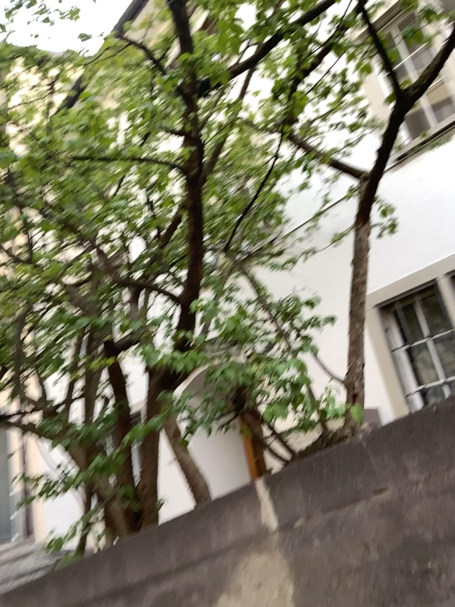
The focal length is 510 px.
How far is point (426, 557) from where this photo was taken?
117cm

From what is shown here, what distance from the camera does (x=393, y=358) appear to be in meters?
4.79

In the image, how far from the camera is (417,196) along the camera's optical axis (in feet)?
15.1

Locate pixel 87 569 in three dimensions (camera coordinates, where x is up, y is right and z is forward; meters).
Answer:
(-0.97, -0.51, 1.84)

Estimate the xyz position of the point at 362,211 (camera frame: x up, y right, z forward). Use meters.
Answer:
(0.37, 0.54, 2.06)

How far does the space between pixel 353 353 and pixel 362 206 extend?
0.59 meters

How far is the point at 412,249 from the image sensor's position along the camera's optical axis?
4570mm

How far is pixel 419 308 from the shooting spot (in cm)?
459

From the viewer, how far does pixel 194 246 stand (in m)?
2.07

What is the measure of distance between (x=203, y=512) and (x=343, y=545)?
46 cm

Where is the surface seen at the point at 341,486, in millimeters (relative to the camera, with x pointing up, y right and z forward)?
(-481, 295, 1326)

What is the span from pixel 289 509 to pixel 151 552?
549 mm

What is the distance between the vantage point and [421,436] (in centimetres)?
123

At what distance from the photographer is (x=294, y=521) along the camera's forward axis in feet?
4.54

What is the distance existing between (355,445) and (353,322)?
77 centimetres

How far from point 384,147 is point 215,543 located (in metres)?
1.44

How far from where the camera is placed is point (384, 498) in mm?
1257
